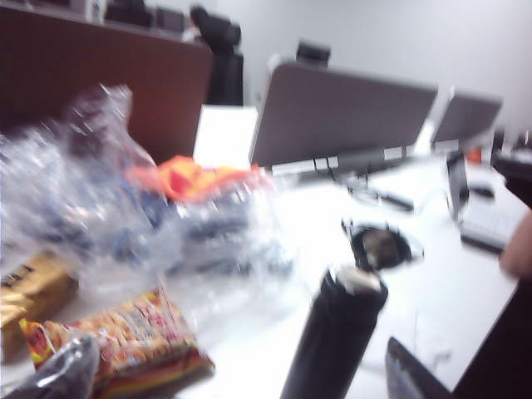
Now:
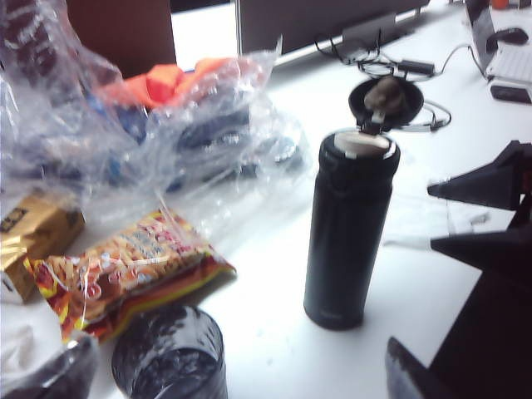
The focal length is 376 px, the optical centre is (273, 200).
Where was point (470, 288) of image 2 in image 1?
out of view
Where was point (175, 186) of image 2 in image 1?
[172, 271]
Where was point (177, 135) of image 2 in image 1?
[189, 226]
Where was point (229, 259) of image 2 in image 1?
[210, 354]
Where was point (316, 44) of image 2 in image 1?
[314, 161]
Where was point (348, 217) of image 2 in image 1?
[337, 341]
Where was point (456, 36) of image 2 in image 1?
[434, 179]
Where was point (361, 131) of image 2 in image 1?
[357, 266]
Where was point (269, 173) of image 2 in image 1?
[261, 275]
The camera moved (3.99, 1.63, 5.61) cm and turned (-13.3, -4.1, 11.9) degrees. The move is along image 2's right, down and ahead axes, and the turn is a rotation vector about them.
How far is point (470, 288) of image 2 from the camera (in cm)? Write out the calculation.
In image 1: out of view, so can't triangulate
Depth ≈ 43.9 cm
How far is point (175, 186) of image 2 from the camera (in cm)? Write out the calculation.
In image 1: (172, 271)
Lens distortion: small
With the camera's turn undone = (172, 271) rotated by (13.3, 4.1, -11.9) degrees = (209, 199)
Parallax in x = 209 - 175 = 34 px
Pixels from centre = 209 - 273 = -64 px
Depth = (focal length · move right - pixels from centre · move ahead) / parallax = (376 · 3.99 - (-64) · 5.61) / 34 = (1500.24 - (-359.04)) / 34 = 1859.28 / 34 = 54.7 cm
